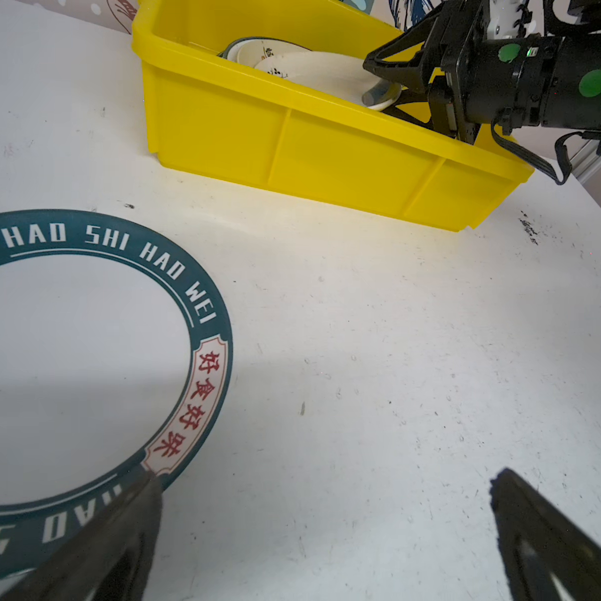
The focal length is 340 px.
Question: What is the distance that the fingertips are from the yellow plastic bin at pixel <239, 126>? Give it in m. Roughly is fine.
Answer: roughly 0.25 m

